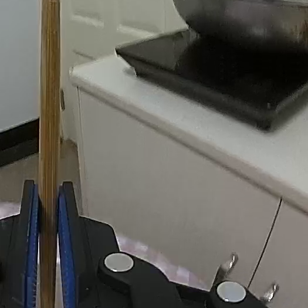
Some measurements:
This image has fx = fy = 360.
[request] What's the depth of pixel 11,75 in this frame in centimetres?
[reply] 156.9
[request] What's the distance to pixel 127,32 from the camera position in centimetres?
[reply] 117.9
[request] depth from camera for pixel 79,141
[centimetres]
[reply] 62.7
